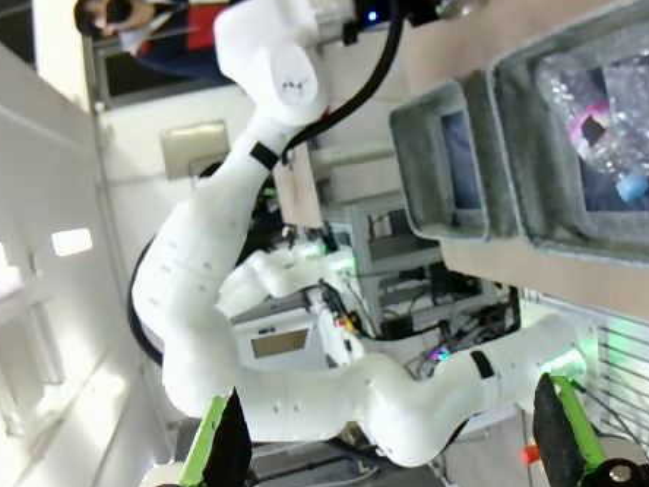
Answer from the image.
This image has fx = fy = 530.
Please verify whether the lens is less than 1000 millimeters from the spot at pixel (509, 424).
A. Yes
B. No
B
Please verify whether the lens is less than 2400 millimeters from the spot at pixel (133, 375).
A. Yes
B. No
B
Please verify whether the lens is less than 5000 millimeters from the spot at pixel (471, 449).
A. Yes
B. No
A
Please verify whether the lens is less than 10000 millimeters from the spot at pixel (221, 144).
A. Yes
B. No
A
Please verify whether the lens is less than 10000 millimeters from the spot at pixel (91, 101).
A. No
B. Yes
B
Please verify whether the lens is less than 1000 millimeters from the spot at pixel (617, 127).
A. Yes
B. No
A
